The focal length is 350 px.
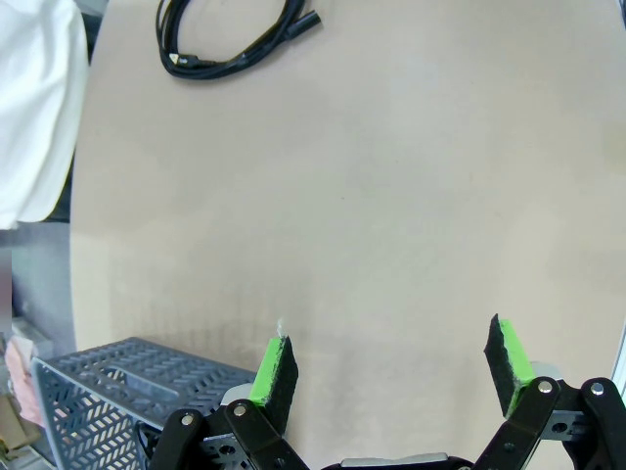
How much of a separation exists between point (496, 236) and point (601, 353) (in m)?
0.143

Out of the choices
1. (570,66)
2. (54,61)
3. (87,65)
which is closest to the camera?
(570,66)

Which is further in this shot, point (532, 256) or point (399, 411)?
point (399, 411)

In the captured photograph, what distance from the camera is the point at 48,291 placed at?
175.8 cm

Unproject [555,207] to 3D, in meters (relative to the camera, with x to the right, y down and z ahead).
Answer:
(0.182, -0.026, 0.225)

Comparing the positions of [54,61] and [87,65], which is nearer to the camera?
[54,61]

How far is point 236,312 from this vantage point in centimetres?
30.8

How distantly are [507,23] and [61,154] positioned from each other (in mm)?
509

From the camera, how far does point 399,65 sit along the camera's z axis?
0.831ft

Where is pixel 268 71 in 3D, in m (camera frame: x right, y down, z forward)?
(-0.040, -0.148, 0.286)

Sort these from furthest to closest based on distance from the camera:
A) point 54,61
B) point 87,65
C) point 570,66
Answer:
1. point 87,65
2. point 54,61
3. point 570,66

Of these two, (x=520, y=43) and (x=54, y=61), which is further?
(x=54, y=61)

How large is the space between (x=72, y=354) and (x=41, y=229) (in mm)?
2104

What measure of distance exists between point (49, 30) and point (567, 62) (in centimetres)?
56.0

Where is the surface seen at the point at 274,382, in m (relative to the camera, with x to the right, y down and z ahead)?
(-0.013, 0.045, 0.106)

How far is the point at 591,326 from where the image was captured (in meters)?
0.217

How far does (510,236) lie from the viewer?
237 millimetres

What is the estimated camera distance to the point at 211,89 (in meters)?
0.304

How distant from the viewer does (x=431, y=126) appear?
250 millimetres

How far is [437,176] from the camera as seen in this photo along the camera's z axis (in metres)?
0.251

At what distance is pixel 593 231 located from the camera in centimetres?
21.5

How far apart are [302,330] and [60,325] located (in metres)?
2.166

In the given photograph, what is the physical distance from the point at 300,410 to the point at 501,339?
0.227m
